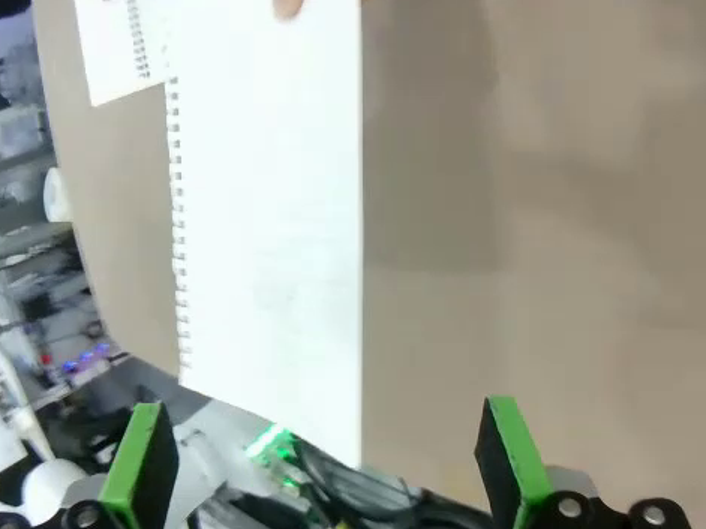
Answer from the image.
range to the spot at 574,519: 8.8 centimeters
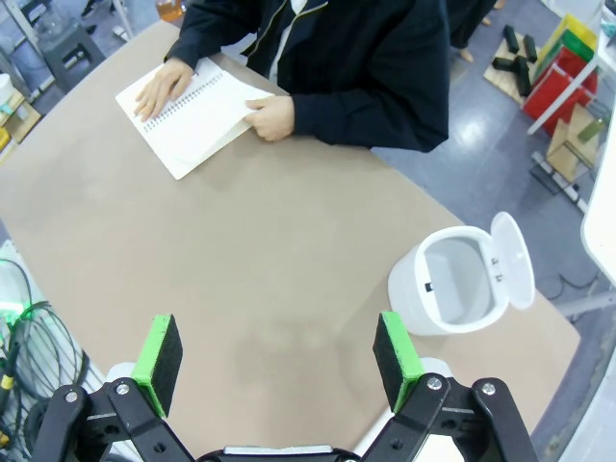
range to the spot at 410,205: 57.4 centimeters
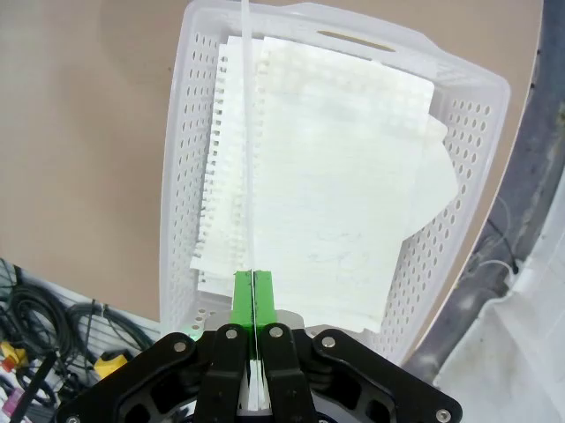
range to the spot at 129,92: 24.8 centimeters
